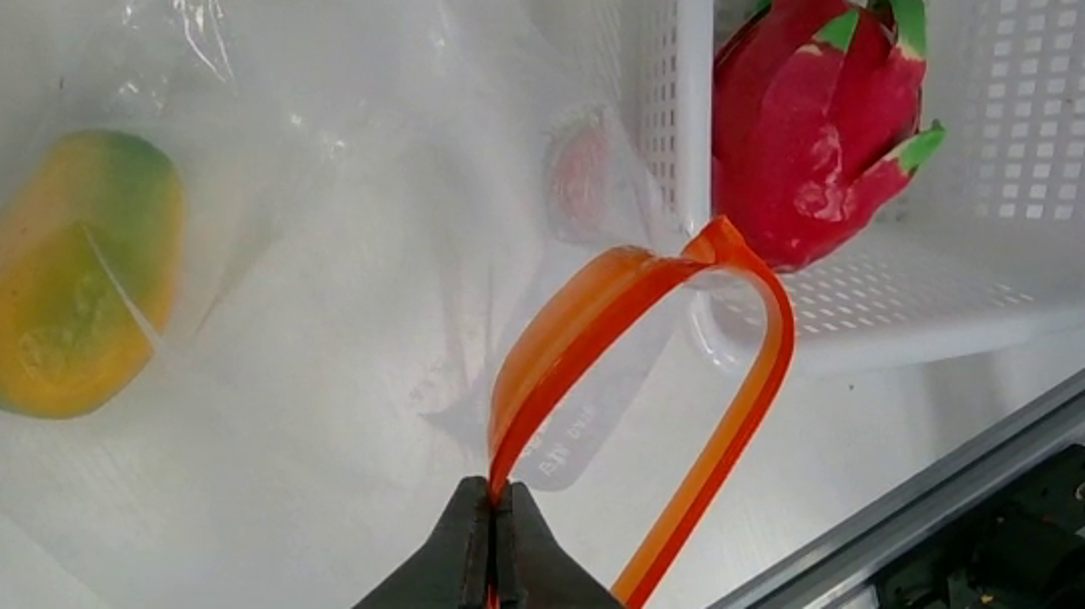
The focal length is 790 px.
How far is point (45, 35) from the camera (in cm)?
29.1
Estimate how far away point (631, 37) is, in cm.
33.6
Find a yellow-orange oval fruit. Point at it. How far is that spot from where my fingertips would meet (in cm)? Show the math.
Where the fingertips would meet: pixel (499, 497), depth ≈ 14.9 cm
Yellow-orange oval fruit: pixel (79, 252), depth ≈ 26.6 cm
Ahead = object depth − fingertip depth = 26.6 − 14.9 = 11.7 cm
Right of the fingertips ≈ -14.5 cm
Down from the fingertips ≈ -6.8 cm
Distance = √(ahead² + right² + down²) = √(11.7² + (-14.5)² + (-6.8)²) = 19.8 cm
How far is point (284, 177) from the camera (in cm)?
33.4
